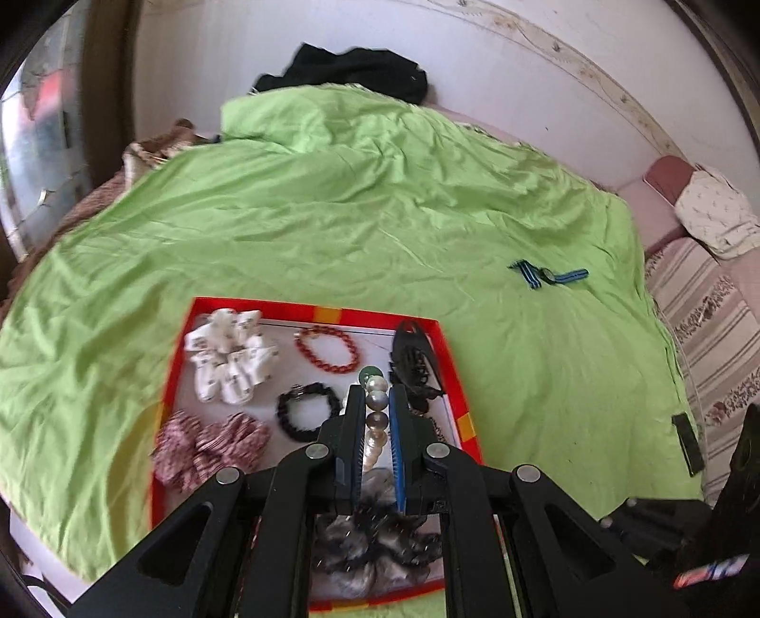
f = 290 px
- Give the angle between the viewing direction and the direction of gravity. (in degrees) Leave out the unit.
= 44
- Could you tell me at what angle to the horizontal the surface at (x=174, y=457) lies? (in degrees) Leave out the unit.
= 10
